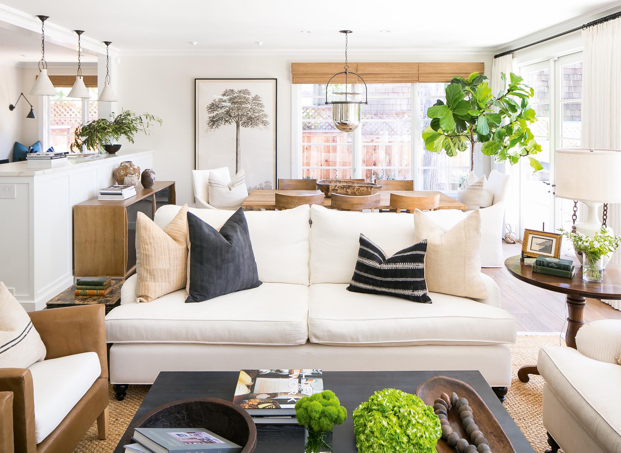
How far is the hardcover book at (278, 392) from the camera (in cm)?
185.5
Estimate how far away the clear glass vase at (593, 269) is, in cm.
265.4
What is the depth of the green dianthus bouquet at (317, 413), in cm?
141.5
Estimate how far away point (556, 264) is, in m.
2.77
